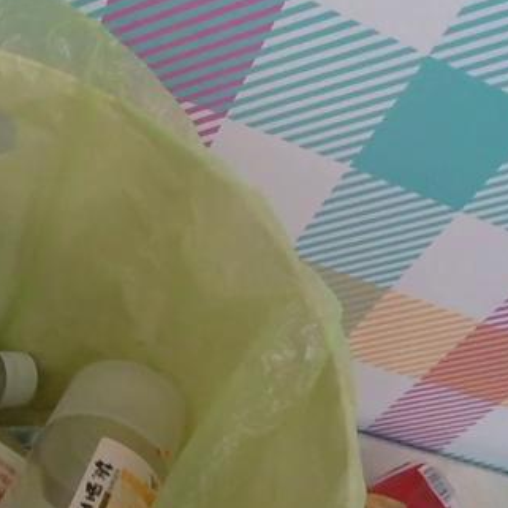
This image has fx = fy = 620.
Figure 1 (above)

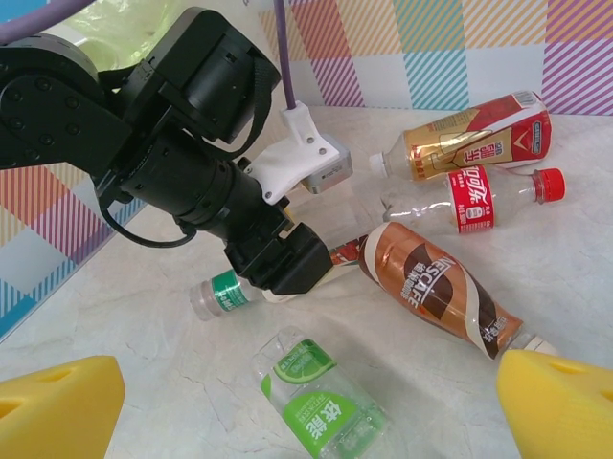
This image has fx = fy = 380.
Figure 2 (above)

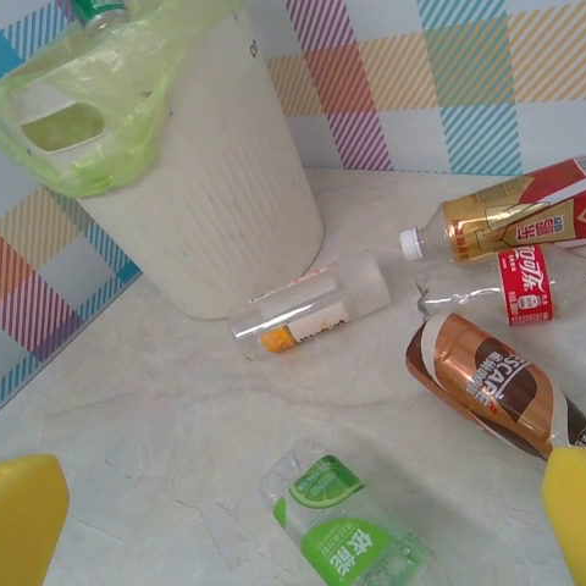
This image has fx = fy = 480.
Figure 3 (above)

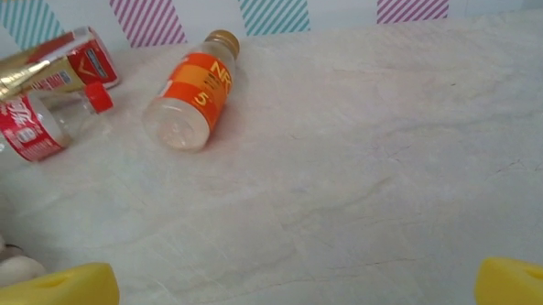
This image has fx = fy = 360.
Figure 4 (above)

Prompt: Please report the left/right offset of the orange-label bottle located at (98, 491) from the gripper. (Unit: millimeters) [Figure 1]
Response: left by 51 millimetres

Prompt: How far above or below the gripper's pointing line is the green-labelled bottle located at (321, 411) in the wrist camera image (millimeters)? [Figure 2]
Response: down by 151 millimetres

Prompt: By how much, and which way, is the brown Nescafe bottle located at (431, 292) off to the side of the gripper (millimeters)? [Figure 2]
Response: right by 98 millimetres

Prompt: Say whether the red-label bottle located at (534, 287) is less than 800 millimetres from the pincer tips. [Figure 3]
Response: yes

